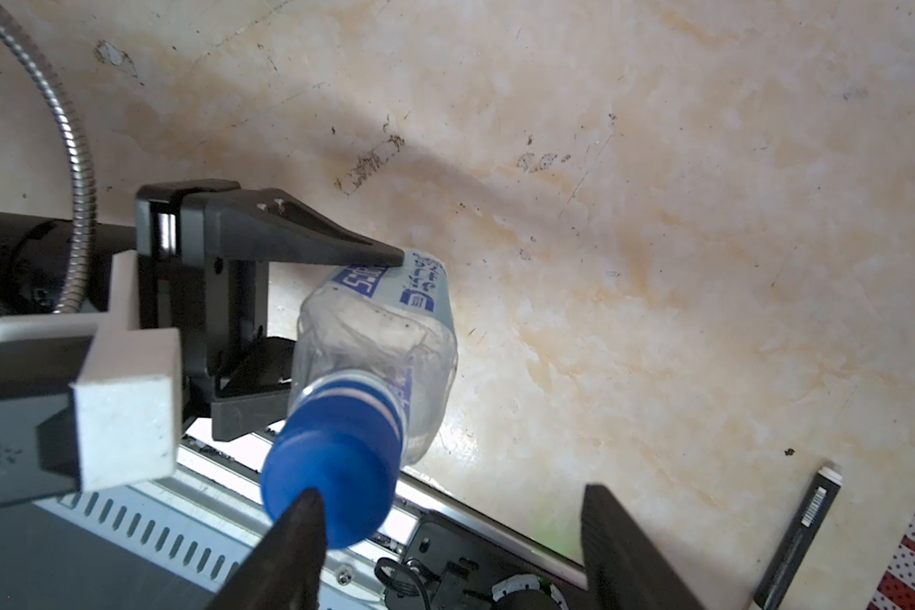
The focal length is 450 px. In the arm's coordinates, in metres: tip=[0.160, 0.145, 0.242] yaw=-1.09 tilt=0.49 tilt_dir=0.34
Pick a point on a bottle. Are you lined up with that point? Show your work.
Bottle: at (378, 354)
Spot straight below the gripper: (444, 422)
Error right in the image ~ -0.023 m
Error up in the image ~ 0.025 m
Image right, in the arm's axes = (cos(yaw), sin(yaw)) = (cos(-1.09), sin(-1.09)) = (0.462, -0.887)
Image up, in the arm's axes = (-sin(yaw), cos(yaw)) = (0.887, 0.462)
Move = error right * image right + error up * image up = -0.023 * (0.462, -0.887) + 0.025 * (0.887, 0.462) = (0.012, 0.032) m
New position = tip + move = (0.160, 0.145) + (0.012, 0.032) = (0.172, 0.177) m
Length of the move = sqrt(0.012**2 + 0.032**2) = 0.034 m
Lined up (within 0.02 m)? 0.034 >= 0.02, so no
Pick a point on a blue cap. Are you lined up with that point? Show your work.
Blue cap: at (338, 445)
Spot straight below the gripper: (444, 422)
Error right in the image ~ -0.027 m
Error up in the image ~ 0.013 m (as if seen from straight overhead; perspective puts the point's pixel below the landing spot)
Image right, in the arm's axes = (cos(yaw), sin(yaw)) = (cos(-1.09), sin(-1.09)) = (0.462, -0.887)
Image up, in the arm's axes = (-sin(yaw), cos(yaw)) = (0.887, 0.462)
Move = error right * image right + error up * image up = -0.027 * (0.462, -0.887) + 0.013 * (0.887, 0.462) = (-0.001, 0.030) m
New position = tip + move = (0.160, 0.145) + (-0.001, 0.030) = (0.159, 0.175) m
Length of the move = sqrt((-0.001)**2 + 0.030**2) = 0.030 m
Lined up (within 0.02 m)? 0.030 >= 0.02, so no
